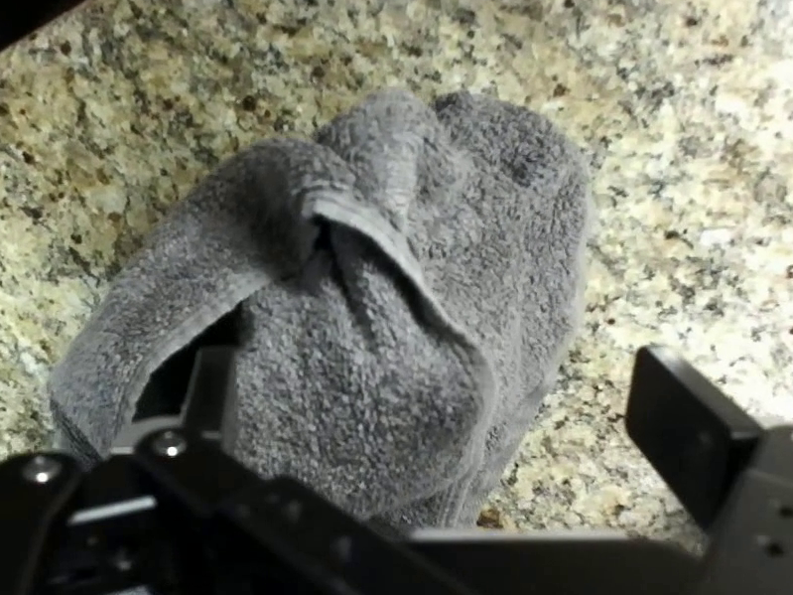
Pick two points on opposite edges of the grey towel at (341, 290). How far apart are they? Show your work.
True span ≈ 17.8 cm
Edge pixels: (143, 248), (567, 339)
Span in the image = sqrt((567 - 143)^2 + (339 - 248)^2) = 434 px
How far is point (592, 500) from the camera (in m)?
0.37
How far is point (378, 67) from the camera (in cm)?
31.3
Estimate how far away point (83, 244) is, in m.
0.36
